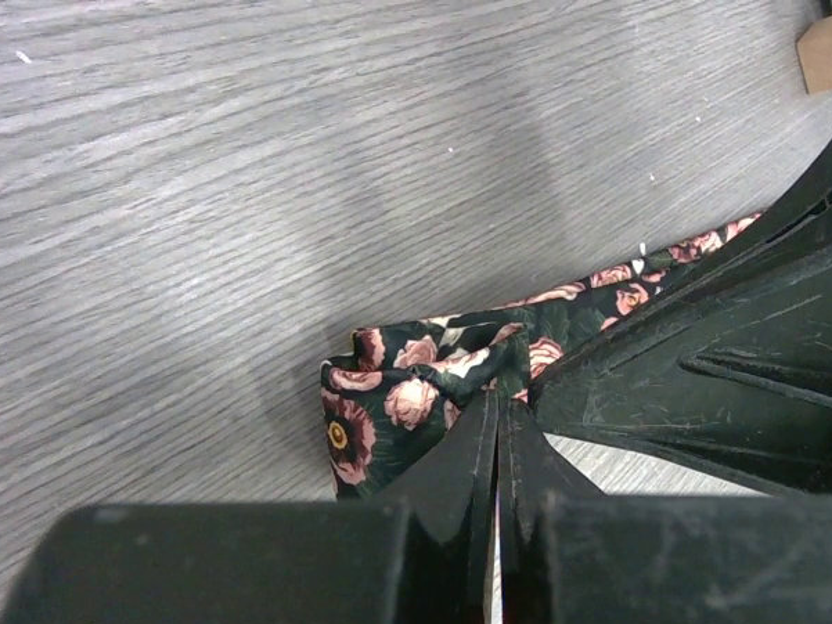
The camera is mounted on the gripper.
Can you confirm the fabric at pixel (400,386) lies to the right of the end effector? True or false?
False.

